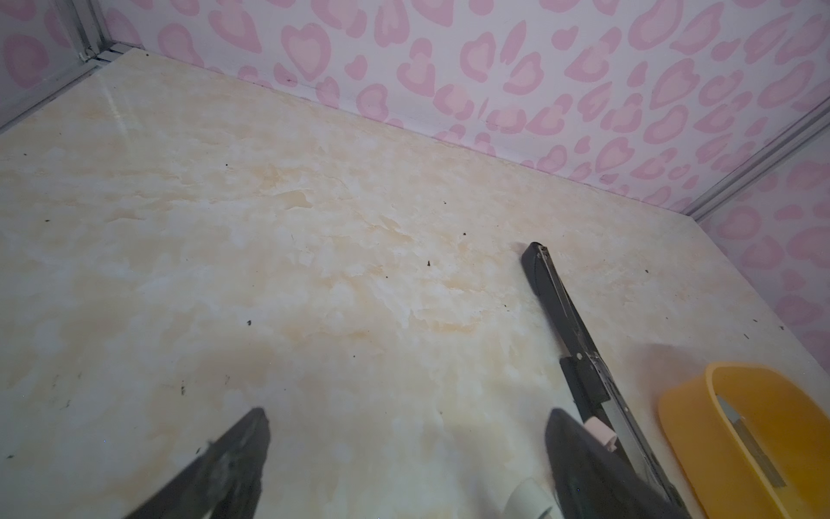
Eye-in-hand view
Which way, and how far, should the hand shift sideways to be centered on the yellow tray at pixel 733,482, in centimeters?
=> For the yellow tray at pixel 733,482: 27.7 centimeters to the right.
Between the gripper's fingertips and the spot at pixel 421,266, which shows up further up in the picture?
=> The spot at pixel 421,266 is further up in the picture.
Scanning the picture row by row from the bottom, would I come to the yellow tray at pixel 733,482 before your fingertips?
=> Yes.
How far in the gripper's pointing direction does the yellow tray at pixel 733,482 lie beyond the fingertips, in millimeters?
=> I'd say 74 millimeters.
